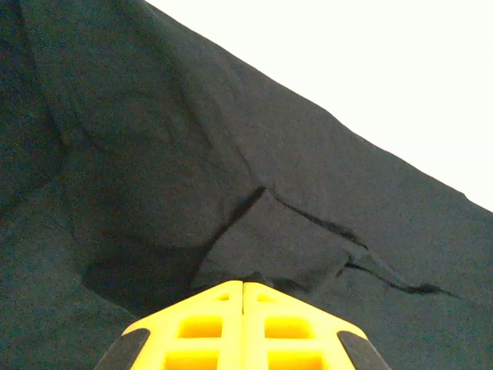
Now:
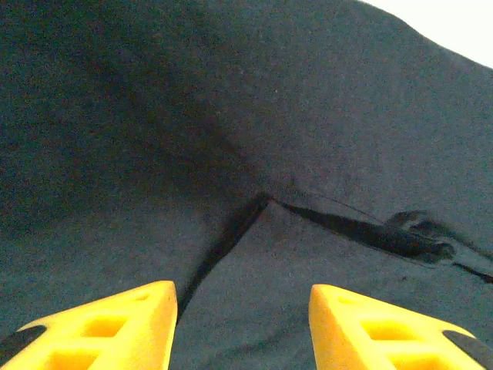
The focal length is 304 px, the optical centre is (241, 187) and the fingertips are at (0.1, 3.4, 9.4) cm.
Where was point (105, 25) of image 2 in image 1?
[189, 82]
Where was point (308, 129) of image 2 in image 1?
[282, 158]
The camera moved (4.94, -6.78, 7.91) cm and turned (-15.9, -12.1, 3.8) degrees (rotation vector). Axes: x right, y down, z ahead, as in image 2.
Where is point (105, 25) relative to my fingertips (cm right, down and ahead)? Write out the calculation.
Match in image 1: (189, 82)
Lens distortion: small
With the camera's turn undone = (189, 82) rotated by (15.9, 12.1, -3.8) degrees = (240, -20)
Parallax in x = 240 - 105 = 135 px
Pixels from centre = 240 - 241 = -1 px
Depth = (focal length * move right - pixels from centre * move ahead) / parallax = (304 * 4.94 - (-1) * 7.91) / 135 = (1501.76 - (-7.91)) / 135 = 1509.67 / 135 = 11.2 cm
Right of the camera = (x - centre x) * depth / focal length = (105 - 241) * 11.2 / 304 = -5.0 cm
Down from the camera = (y - centre y) * depth / focal length = (25 - 187) * 11.2 / 304 = -6.0 cm
From the fingertips = (right, down, depth) - fingertips = (-5.0, -6.0, 11.2) - (0.1, 3.4, 9.4) = (-5.1, -9.4, 1.8) cm
Would closing now pinch that exact spot? no
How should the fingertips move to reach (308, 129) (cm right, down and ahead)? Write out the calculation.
Match in image 1: (282, 158)
Lens distortion: small
With the camera's turn undone = (282, 158) rotated by (15.9, 12.1, -3.8) degrees = (351, 58)
Parallax in y = 58 - 129 = -71 px
Pixels from centre = 58 - 187 = -129 px
Depth = (focal length * move down - pixels from centre * move ahead) / parallax = (304 * (-6.78) - (-129) * 7.91) / (-71) = (-2061.12 - (-1020.39)) / (-71) = -1040.73 / (-71) = 14.7 cm
Right of the camera = (x - centre x) * depth / focal length = (308 - 241) * 14.7 / 304 = 3.2 cm
Down from the camera = (y - centre y) * depth / focal length = (129 - 187) * 14.7 / 304 = -2.8 cm
From the fingertips = (right, down, depth) - fingertips = (3.2, -2.8, 14.7) - (0.1, 3.4, 9.4) = (3.1, -6.2, 5.3) cm
Would closing now pinch that exact spot? no
